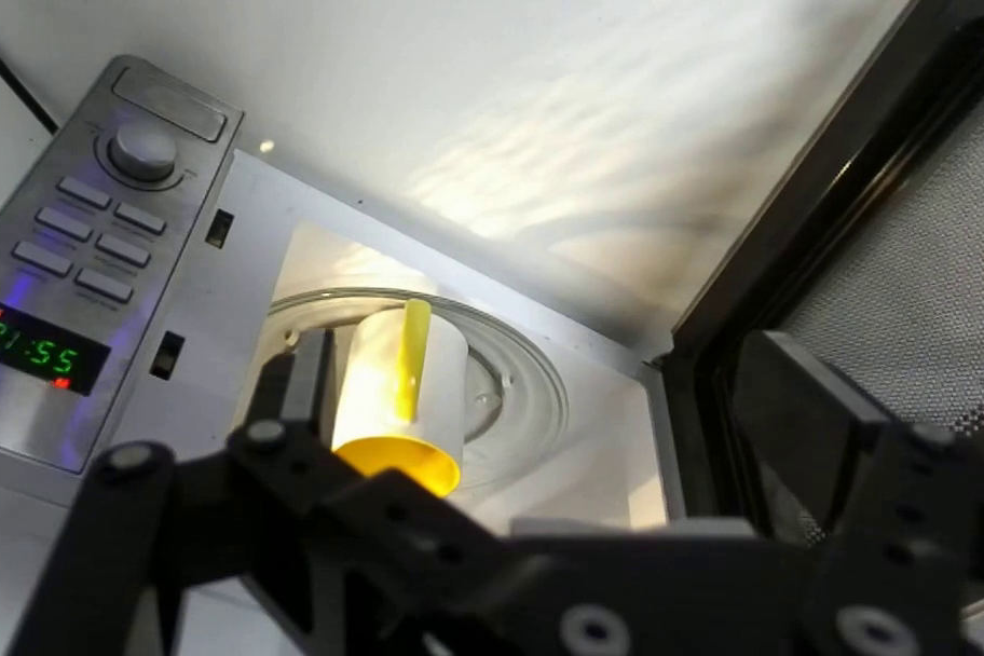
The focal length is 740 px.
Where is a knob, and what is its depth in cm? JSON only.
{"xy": [142, 151], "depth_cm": 36.3}
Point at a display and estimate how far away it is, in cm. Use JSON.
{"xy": [28, 345], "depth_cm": 29.0}
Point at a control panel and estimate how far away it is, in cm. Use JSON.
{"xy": [53, 295], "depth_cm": 30.6}
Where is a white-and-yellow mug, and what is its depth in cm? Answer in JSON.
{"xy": [382, 402], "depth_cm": 43.5}
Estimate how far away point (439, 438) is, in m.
0.43
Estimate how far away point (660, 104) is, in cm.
41.7
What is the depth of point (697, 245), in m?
0.49
